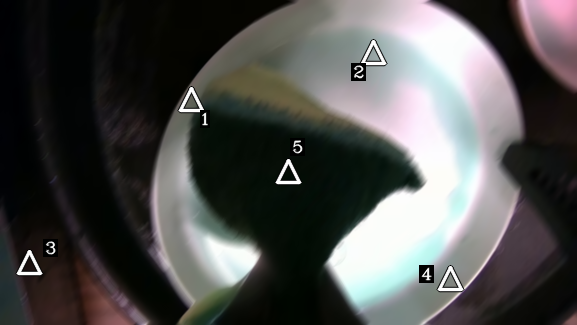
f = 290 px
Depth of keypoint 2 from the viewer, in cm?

13.9

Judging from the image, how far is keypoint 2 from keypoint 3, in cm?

16.5

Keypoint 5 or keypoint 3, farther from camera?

keypoint 3

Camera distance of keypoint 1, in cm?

12.7

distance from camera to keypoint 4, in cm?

18.4

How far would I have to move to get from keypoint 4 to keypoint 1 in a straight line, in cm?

18.5

